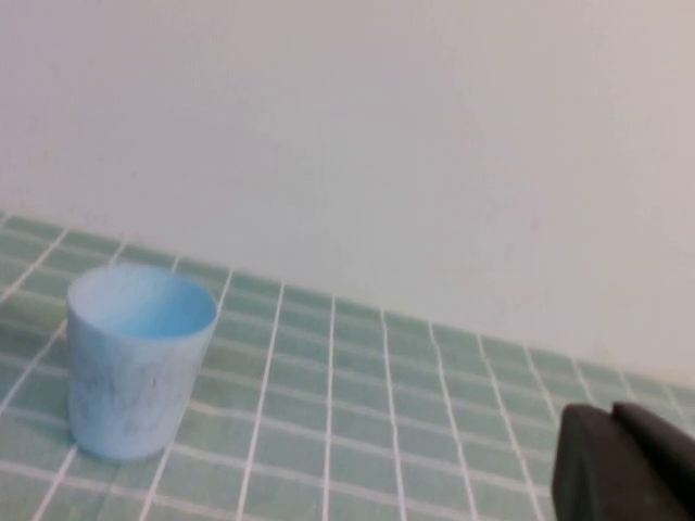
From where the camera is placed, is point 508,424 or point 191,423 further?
point 508,424

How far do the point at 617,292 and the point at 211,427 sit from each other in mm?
422

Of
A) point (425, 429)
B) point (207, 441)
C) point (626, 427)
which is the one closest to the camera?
point (626, 427)

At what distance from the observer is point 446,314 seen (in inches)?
25.42

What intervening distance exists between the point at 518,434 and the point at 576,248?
0.656ft

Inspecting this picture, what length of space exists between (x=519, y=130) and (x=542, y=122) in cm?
2.0

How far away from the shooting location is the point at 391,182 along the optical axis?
0.585 meters

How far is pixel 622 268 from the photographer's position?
62.9 cm

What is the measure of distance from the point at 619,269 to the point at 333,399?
1.056ft

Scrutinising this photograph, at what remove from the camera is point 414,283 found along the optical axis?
0.630 meters

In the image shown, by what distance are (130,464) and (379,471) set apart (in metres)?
0.156

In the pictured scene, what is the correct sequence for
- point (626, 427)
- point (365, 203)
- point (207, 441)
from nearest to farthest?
1. point (626, 427)
2. point (207, 441)
3. point (365, 203)

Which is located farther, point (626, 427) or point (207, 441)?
point (207, 441)

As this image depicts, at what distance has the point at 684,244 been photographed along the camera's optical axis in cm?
61.8

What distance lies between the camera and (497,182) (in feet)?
1.926

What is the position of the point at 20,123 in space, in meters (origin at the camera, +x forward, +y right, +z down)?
(0.554, -0.267, -0.121)

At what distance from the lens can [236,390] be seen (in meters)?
0.460

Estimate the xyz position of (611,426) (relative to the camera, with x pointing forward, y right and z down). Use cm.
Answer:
(10.2, 4.2, 2.4)

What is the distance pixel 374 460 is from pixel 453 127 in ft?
0.947

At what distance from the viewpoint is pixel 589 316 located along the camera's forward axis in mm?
651

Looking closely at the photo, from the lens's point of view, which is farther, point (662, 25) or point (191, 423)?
point (662, 25)

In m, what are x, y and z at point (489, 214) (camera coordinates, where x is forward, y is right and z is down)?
(0.601, 0.138, -0.049)

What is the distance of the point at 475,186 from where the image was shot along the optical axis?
0.588 meters
